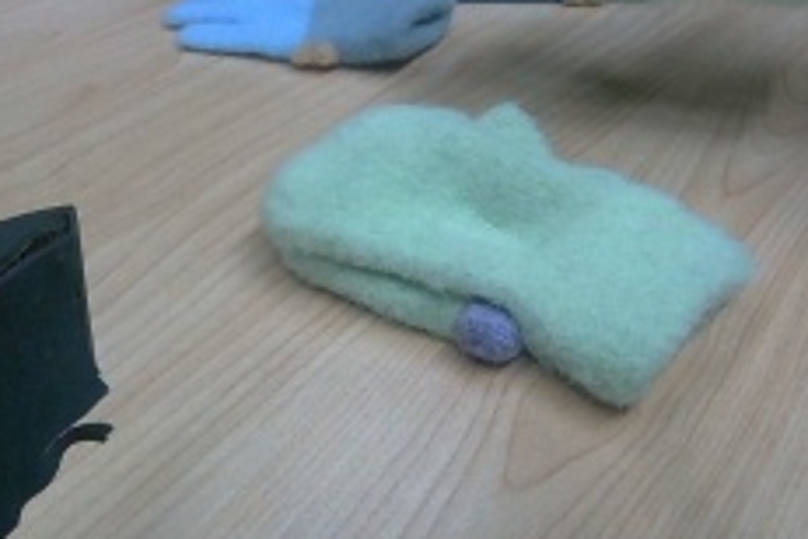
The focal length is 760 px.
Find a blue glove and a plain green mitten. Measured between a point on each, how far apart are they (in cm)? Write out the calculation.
Blue glove: pixel (306, 19), depth: about 32.5 cm
Plain green mitten: pixel (494, 243), depth: about 18.1 cm
Gap in the image plane: about 10.8 cm
Depth gap = 32.5 - 18.1 = 14.4 cm
Distance = sqrt(gap in the image plane^2 + depth gap^2) = sqrt(10.8^2 + 14.4^2) = 18.0 cm
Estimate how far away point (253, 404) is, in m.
0.167
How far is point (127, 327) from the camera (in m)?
0.188
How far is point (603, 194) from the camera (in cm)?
19.4
